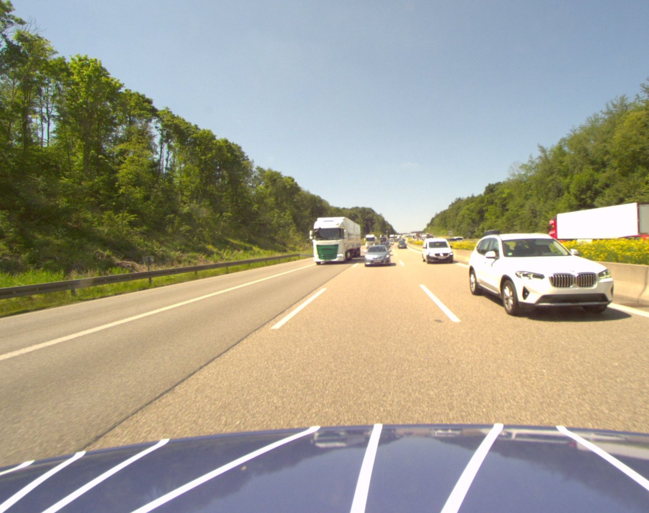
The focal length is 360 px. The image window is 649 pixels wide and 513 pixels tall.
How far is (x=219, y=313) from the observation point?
988cm

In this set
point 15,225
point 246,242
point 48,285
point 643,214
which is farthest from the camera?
point 246,242

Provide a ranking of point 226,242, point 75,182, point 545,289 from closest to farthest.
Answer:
1. point 545,289
2. point 75,182
3. point 226,242

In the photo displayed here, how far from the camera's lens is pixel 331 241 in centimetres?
2889

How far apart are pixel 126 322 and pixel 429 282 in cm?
985

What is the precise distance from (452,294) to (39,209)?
45252mm

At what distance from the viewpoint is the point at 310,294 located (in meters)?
12.6

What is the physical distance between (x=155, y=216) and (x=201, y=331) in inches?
2300

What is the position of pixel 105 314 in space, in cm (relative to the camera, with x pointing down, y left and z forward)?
(159, 592, 1104)

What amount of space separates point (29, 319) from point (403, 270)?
1527 centimetres

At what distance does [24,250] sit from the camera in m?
30.4

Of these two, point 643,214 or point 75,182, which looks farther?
point 75,182

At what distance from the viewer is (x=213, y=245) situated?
6035 centimetres

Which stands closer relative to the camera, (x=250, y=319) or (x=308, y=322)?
(x=308, y=322)

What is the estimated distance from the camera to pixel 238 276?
22.5 metres

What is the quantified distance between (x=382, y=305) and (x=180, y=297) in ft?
25.6

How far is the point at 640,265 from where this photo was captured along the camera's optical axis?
796 cm

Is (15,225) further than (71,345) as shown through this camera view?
Yes

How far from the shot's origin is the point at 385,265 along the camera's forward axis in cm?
2449

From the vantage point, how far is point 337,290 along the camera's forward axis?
13.1 meters

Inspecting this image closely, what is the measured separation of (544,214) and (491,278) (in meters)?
77.8

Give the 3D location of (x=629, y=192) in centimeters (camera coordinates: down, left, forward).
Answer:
(-906, -4366, 4442)

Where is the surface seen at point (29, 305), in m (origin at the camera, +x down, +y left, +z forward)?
(1.43, 8.55, 12.16)
